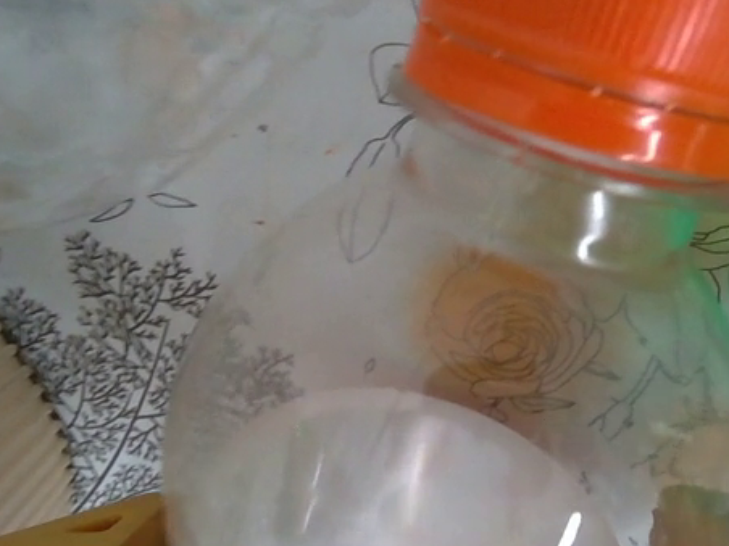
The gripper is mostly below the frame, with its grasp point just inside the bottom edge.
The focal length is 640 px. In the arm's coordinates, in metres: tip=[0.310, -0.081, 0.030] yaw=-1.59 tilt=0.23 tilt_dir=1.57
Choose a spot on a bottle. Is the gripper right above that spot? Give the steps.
Bottle: at (465, 435)
Spot straight below the gripper: (449, 431)
Gap right in the picture ≈ 0.008 m
Gap up in the picture ≈ 0.029 m
Picture right, in the arm's axes = (cos(yaw), sin(yaw)) = (cos(-1.59), sin(-1.59)) = (-0.019, -1.000)
Picture up, in the arm's axes = (-sin(yaw), cos(yaw)) = (1.000, -0.019)
Move = gap right · picture right + gap up · picture up = 0.008 · (-0.019, -1.000) + 0.029 · (1.000, -0.019) = (0.029, -0.009) m
Goal = tip + move = (0.310, -0.081) + (0.029, -0.009) = (0.339, -0.090) m
Distance to move = √(0.029² + (-0.009)²) = 0.030 m
Lined up (within 0.02 m)? 0.030 ≥ 0.02, so no
